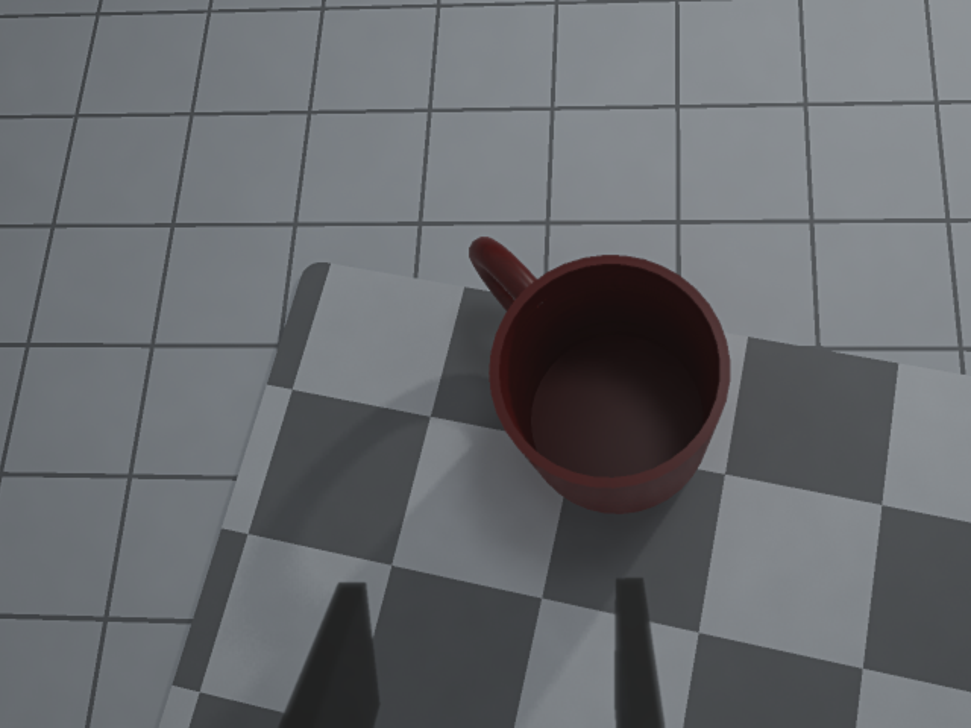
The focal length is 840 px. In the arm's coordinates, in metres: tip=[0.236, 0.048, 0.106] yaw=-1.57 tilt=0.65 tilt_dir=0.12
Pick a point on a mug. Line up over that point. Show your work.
Mug: pixel (604, 375)
Spot straight below the gripper: (585, 614)
Offset right in the image ≈ 0.009 m
Offset up in the image ≈ 0.089 m
Image right, in the arm's axes = (cos(yaw), sin(yaw)) = (cos(-1.57), sin(-1.57)) = (0.001, -1.000)
Image up, in the arm's axes = (-sin(yaw), cos(yaw)) = (1.000, 0.001)
Move = offset right × image right + offset up × image up = 0.009 × (0.001, -1.000) + 0.089 × (1.000, 0.001) = (0.089, -0.009) m
Goal = tip + move = (0.236, 0.048) + (0.089, -0.009) = (0.325, 0.039) m
Length of the move = √(0.089² + (-0.009)²) = 0.089 m
Lined up to begin with (within 0.02 m)? 0.089 ≥ 0.02, so no
